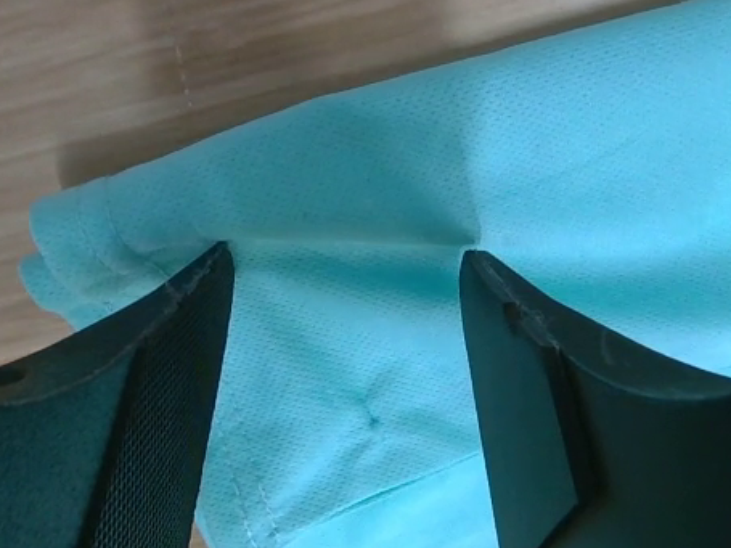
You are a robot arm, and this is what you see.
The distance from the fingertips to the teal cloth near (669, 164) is eight centimetres.
